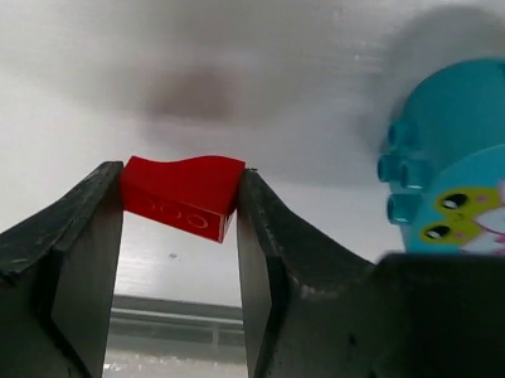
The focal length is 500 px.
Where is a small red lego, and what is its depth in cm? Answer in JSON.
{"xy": [189, 194], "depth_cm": 14.2}
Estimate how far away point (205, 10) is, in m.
0.132
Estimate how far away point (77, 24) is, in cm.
13.8
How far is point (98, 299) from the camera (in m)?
0.113
